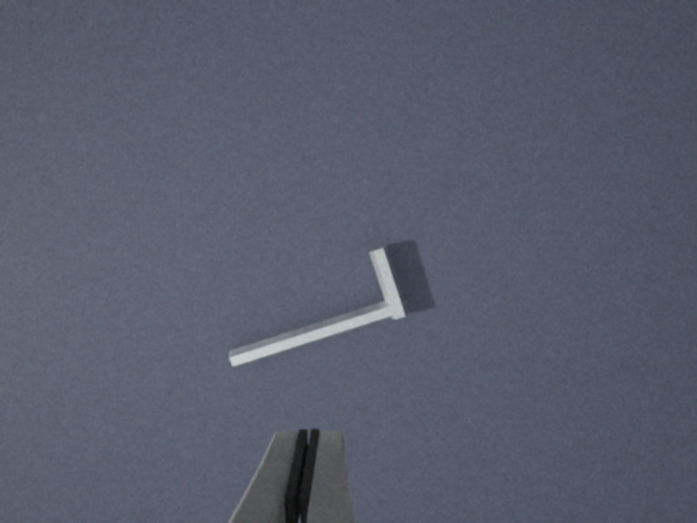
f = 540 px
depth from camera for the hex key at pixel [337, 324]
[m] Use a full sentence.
The z-distance from the camera to the hex key at pixel [337, 324] is 0.202 metres.
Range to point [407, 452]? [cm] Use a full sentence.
In this image, the depth of point [407, 452] is roughly 21.6 centimetres.
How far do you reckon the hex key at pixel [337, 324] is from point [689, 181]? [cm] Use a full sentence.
The distance separating the hex key at pixel [337, 324] and point [689, 181] is roughly 14.0 centimetres.
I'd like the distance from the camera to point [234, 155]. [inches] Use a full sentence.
Looking through the camera, point [234, 155] is about 7.8 inches away.
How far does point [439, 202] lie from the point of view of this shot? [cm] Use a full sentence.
From the lens, point [439, 202] is about 20.0 centimetres away.
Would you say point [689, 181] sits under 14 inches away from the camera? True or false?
true
